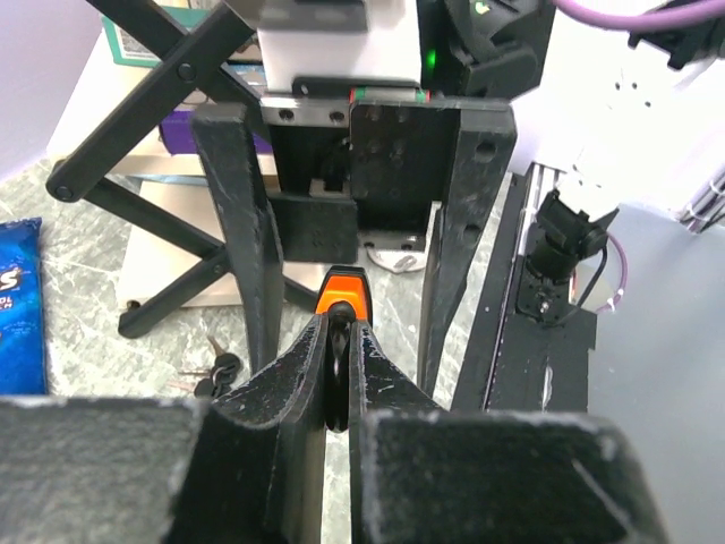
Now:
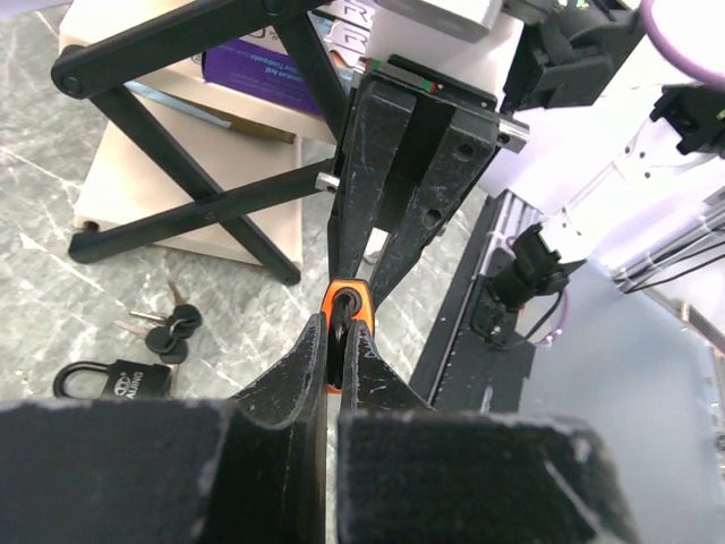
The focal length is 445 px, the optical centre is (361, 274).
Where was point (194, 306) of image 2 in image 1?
[233, 353]
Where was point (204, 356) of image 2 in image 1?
hidden
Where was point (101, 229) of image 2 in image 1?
[141, 305]
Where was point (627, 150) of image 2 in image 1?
[617, 86]
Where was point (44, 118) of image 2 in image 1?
[88, 225]
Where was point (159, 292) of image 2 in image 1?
[201, 348]
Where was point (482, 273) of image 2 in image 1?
[520, 253]
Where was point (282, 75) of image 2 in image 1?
hidden
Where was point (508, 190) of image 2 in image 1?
[534, 163]
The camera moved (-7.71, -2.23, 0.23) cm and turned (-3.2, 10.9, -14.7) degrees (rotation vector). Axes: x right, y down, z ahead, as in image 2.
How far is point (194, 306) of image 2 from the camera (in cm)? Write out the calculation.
Match in image 1: (233, 353)
Lens distortion: small
With the camera's turn undone = (233, 353) rotated by (3.2, -10.9, 14.7) degrees = (122, 284)
Parallax in x = 122 − 194 = -72 px
Pixels from centre = 122 − 361 = -239 px
Depth = (focal length × move right − pixels from centre × move ahead) ÷ parallax = (445 × (-7.71) − (-239) × 0.23) ÷ (-72) = (-3430.95 − (-54.97)) ÷ (-72) = -3375.98 ÷ (-72) = 46.9 cm
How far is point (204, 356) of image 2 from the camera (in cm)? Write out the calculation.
Match in image 1: hidden, so can't triangulate
Depth ≈ 45.3 cm
